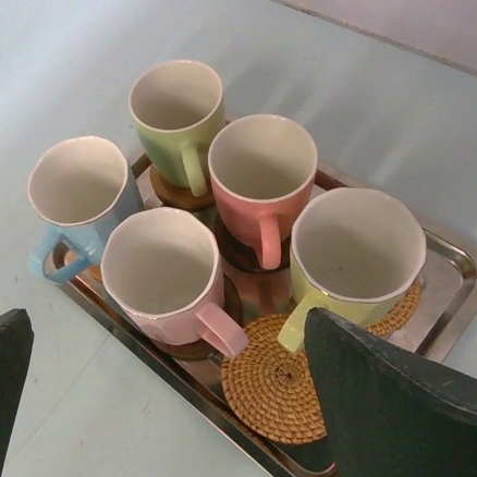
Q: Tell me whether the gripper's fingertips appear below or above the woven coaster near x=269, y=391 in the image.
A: In the image, the gripper's fingertips are above the woven coaster near x=269, y=391.
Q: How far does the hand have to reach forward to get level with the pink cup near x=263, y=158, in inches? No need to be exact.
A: It's 9 inches.
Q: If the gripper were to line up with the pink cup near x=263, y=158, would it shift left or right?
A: Should be right.
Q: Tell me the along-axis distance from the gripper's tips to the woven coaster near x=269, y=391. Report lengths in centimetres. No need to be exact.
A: Still 8 centimetres.
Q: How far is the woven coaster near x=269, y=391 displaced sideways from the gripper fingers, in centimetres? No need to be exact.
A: Close to 8 centimetres to the right.
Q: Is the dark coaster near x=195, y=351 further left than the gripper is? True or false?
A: False.
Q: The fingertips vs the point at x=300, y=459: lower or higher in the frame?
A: In the frame, the fingertips appear higher than the point at x=300, y=459.
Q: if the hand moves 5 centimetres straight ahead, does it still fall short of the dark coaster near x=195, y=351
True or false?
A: True.
